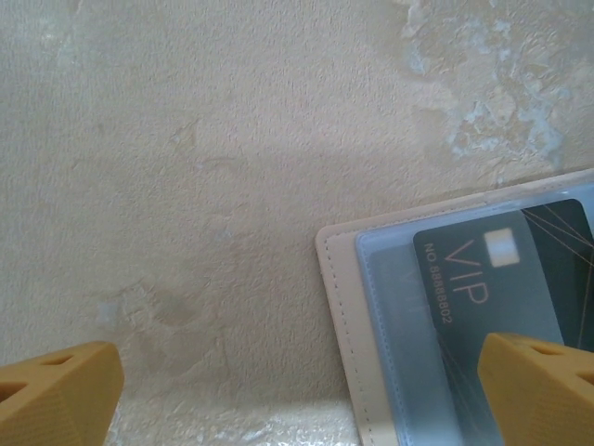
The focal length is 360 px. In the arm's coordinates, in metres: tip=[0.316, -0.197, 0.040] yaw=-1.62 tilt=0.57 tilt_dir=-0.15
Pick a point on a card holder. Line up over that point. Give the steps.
Card holder: pixel (339, 307)
Going straight down, the gripper lands at: (291, 334)
Gap right in the picture ≈ 0.016 m
Gap up in the picture ≈ 0.009 m
Picture right, in the arm's axes = (cos(yaw), sin(yaw)) = (cos(-1.62), sin(-1.62)) = (-0.049, -0.999)
Picture up, in the arm's axes = (-sin(yaw), cos(yaw)) = (0.999, -0.049)
Move = gap right × picture right + gap up × picture up = 0.016 × (-0.049, -0.999) + 0.009 × (0.999, -0.049) = (0.008, -0.016) m
Goal = tip + move = (0.316, -0.197) + (0.008, -0.016) = (0.324, -0.213) m
Length of the move = √(0.008² + (-0.016)²) = 0.018 m
Lined up before moving (within 0.02 m)? 0.018 < 0.02, so yes
